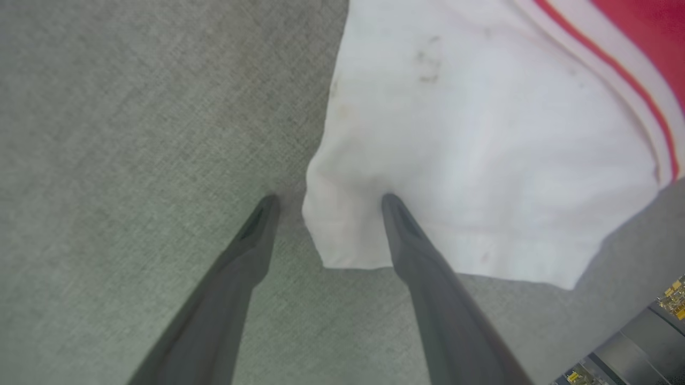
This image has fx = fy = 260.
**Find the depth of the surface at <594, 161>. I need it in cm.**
10.0 cm from the camera.

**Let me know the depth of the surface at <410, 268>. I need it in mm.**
Estimated at 77 mm.

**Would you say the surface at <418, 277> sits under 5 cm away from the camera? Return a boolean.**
False

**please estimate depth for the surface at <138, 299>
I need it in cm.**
It's roughly 10.6 cm from the lens.

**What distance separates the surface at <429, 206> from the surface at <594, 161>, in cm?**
They're about 6.7 cm apart.

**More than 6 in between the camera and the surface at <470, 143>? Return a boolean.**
False

